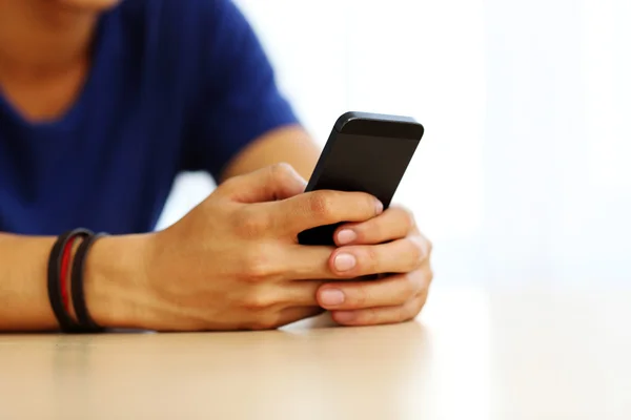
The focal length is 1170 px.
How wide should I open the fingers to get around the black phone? 56 mm.
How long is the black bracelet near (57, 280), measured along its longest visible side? 65 mm.
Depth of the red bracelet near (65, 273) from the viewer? 796 mm.
